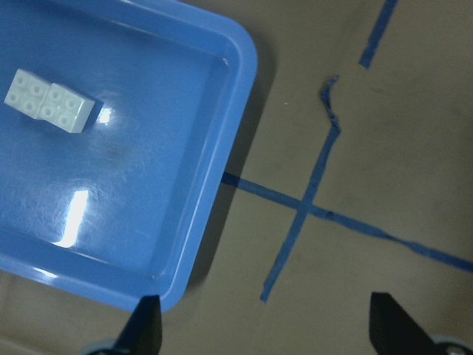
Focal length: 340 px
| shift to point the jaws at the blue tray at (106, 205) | left by 13.8 cm and up by 1.7 cm |
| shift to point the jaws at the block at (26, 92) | left by 19.5 cm and up by 11.9 cm |
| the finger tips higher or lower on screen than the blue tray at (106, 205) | lower |
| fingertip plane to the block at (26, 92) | 14.7 cm |
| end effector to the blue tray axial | 16.7 cm |
